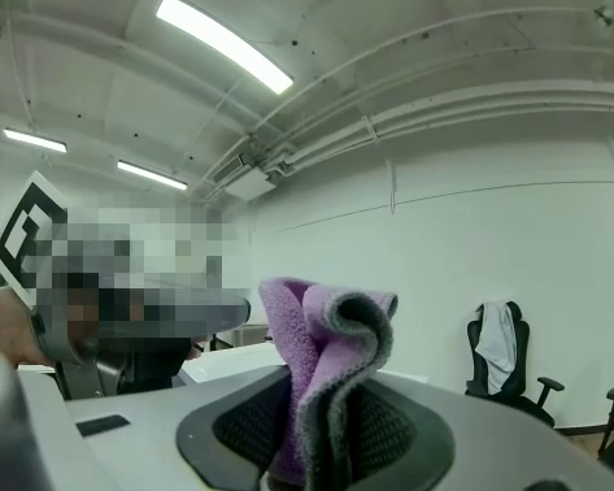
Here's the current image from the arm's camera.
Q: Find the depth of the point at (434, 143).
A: The point at (434, 143) sits about 181.3 centimetres away.
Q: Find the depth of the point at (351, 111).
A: The point at (351, 111) sits about 234.1 centimetres away.
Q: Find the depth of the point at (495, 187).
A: The point at (495, 187) sits about 130.3 centimetres away.
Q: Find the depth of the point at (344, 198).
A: The point at (344, 198) sits about 243.3 centimetres away.
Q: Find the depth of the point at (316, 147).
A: The point at (316, 147) sits about 213.5 centimetres away.
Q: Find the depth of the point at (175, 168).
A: The point at (175, 168) sits about 332.8 centimetres away.
